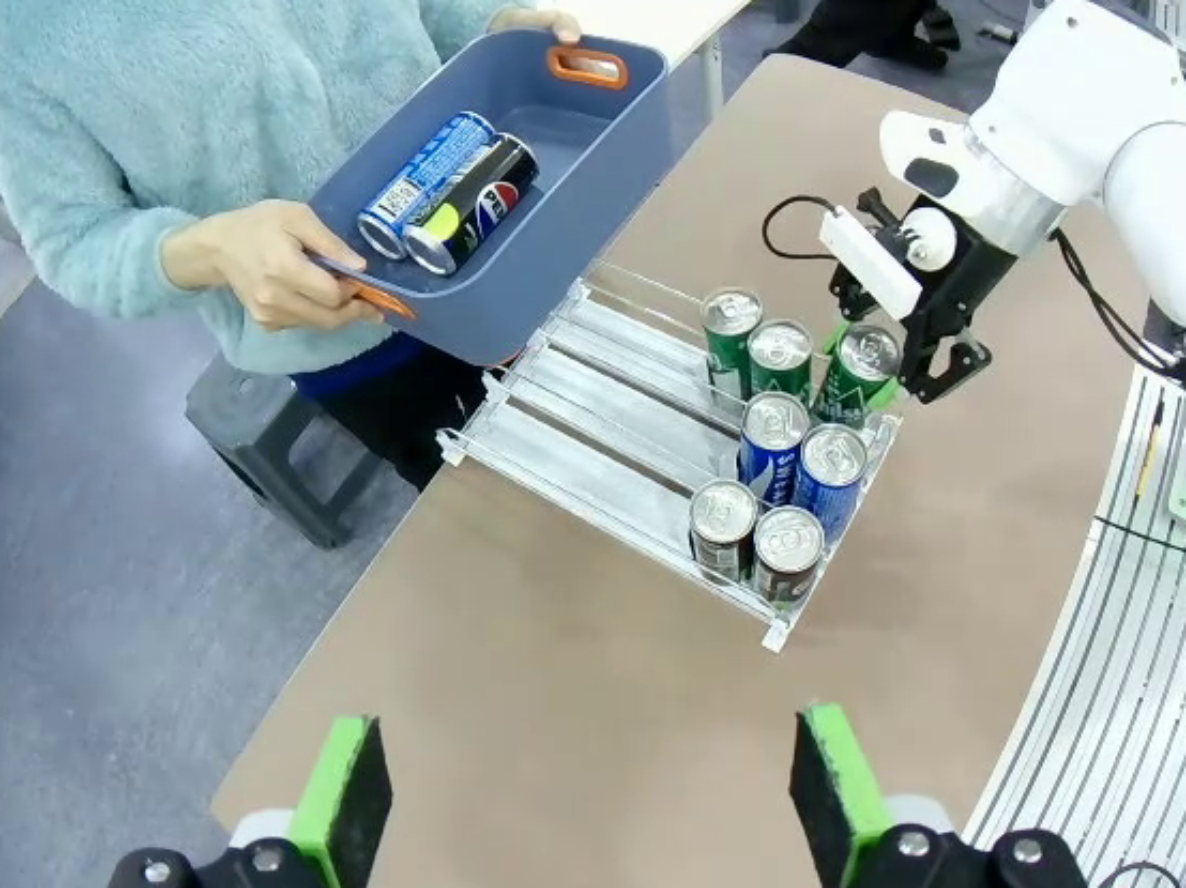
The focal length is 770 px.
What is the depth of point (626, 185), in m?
0.58
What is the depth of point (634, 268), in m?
0.83
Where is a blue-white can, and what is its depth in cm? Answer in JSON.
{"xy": [776, 416], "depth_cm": 57.6}
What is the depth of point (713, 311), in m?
0.62
